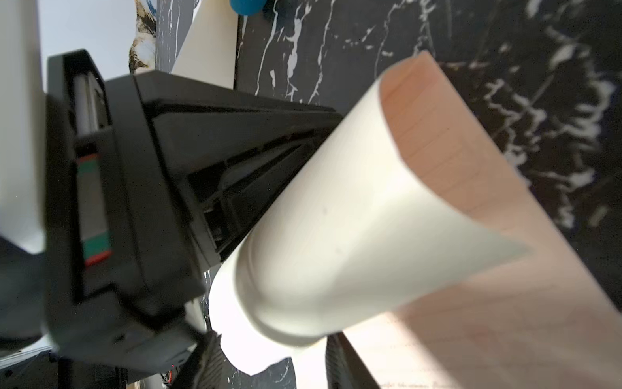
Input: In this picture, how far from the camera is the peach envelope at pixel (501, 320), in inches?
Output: 3.4in.
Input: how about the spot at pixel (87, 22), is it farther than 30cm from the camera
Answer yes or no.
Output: Yes.
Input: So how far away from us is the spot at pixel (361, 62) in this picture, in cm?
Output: 11.8cm.
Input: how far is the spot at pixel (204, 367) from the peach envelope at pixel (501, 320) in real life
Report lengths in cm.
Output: 8.6cm.
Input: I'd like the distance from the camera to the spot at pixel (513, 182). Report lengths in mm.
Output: 82mm.
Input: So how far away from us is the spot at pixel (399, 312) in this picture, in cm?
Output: 10.8cm.
